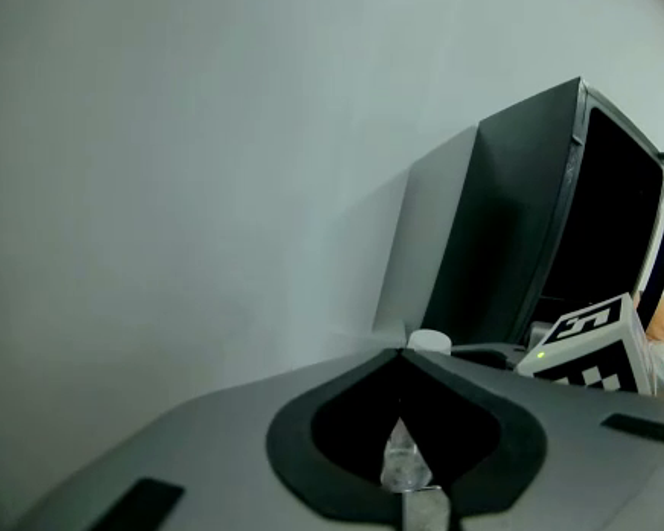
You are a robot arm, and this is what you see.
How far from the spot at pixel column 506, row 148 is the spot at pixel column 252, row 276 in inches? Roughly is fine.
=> 26 inches or so.
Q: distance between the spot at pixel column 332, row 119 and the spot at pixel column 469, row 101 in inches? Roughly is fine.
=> They're about 15 inches apart.
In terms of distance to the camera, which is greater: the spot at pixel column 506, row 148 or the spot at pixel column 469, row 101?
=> Farther: the spot at pixel column 469, row 101
